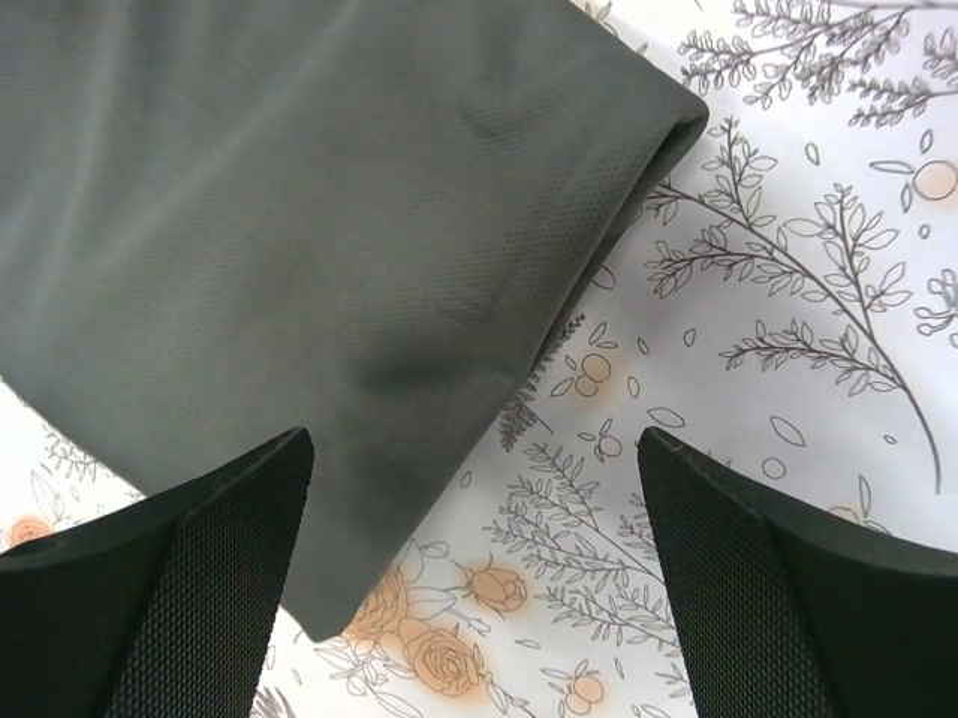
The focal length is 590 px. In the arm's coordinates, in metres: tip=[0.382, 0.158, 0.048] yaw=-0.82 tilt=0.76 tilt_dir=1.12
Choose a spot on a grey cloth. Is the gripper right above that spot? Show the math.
Grey cloth: pixel (321, 216)
Spot straight below the gripper: (492, 425)
Error right in the picture ≈ -0.047 m
Error up in the picture ≈ 0.056 m
Picture right, in the arm's axes = (cos(yaw), sin(yaw)) = (cos(-0.82), sin(-0.82)) = (0.682, -0.731)
Picture up, in the arm's axes = (-sin(yaw), cos(yaw)) = (0.731, 0.682)
Move = error right × picture right + error up × picture up = -0.047 × (0.682, -0.731) + 0.056 × (0.731, 0.682) = (0.009, 0.073) m
Goal = tip + move = (0.382, 0.158) + (0.009, 0.073) = (0.391, 0.231) m
Length of the move = √(0.009² + 0.073²) = 0.074 m
Lined up (within 0.02 m)? 0.074 ≥ 0.02, so no
